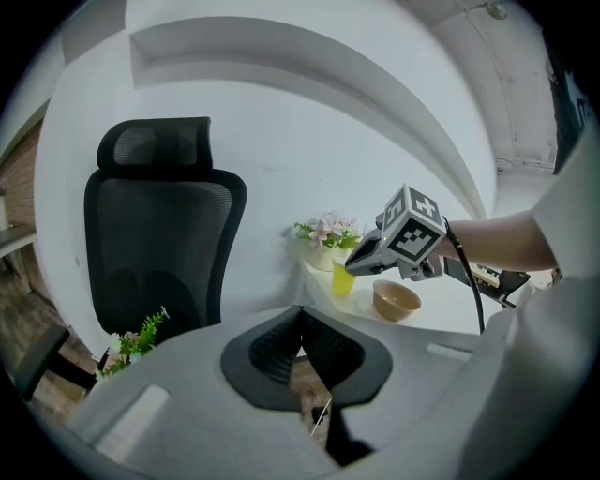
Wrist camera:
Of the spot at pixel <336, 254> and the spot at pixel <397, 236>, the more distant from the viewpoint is the spot at pixel <336, 254>.
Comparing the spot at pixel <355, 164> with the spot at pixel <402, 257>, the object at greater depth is the spot at pixel <355, 164>.
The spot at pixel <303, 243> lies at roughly 0.510 meters from the camera.
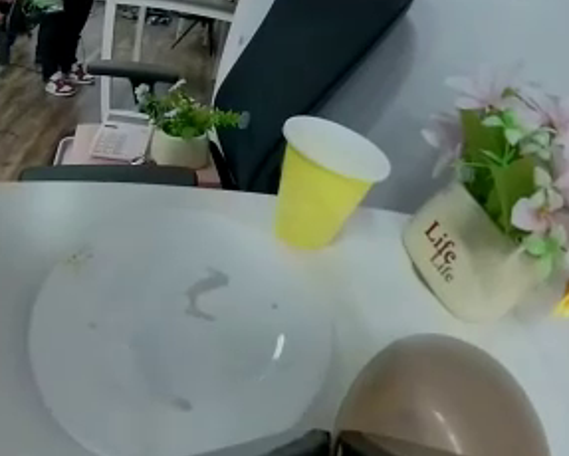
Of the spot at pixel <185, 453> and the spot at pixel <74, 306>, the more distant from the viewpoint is the spot at pixel <74, 306>.
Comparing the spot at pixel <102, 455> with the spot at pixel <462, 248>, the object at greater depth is the spot at pixel <462, 248>.
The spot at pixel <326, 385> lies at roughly 0.143 meters from the camera.
